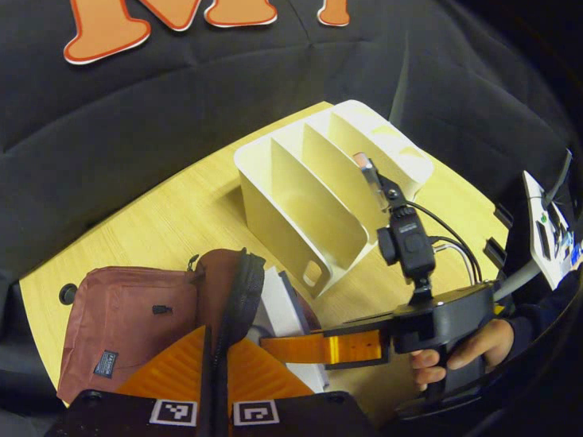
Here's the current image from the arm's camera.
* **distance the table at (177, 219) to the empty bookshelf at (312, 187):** 29.8 cm
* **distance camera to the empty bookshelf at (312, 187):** 38.9 cm
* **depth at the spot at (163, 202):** 52.0 cm
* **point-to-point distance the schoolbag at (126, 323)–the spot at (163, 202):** 33.0 cm
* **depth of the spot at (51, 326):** 30.0 cm
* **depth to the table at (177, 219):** 49.8 cm
